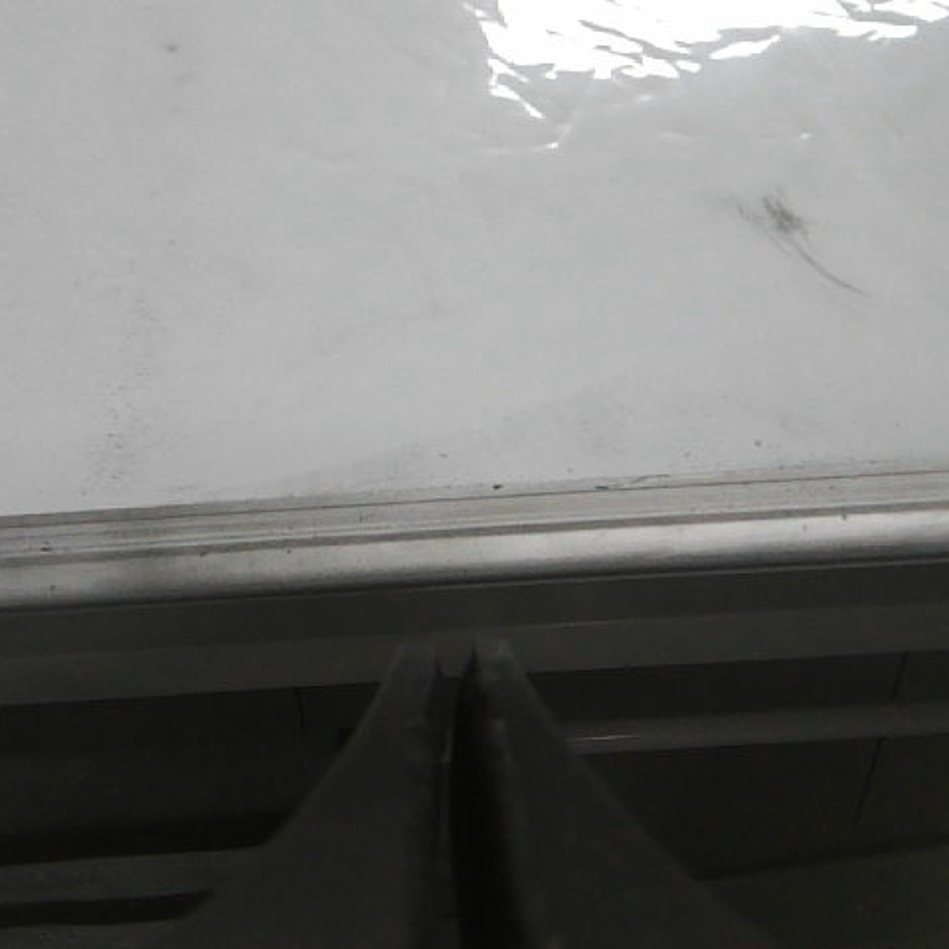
To center the whiteboard at (412, 258) on the tool axis, the gripper moves 0.7 centimeters left and 3.3 centimeters up.
